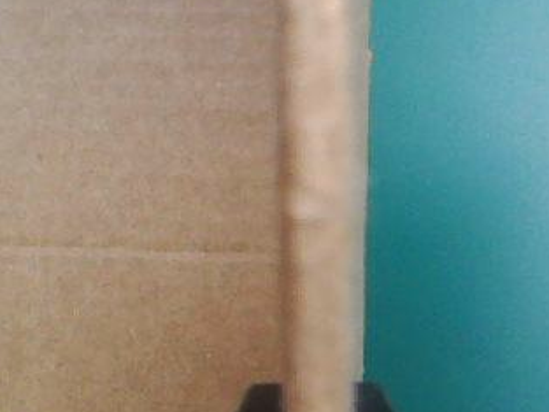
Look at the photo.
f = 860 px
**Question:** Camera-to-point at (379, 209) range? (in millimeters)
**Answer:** Approximately 327 mm

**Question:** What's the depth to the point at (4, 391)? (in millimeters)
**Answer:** Approximately 182 mm

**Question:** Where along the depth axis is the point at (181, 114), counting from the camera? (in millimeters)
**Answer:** Approximately 170 mm

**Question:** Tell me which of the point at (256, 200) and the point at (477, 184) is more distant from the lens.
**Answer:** The point at (477, 184)

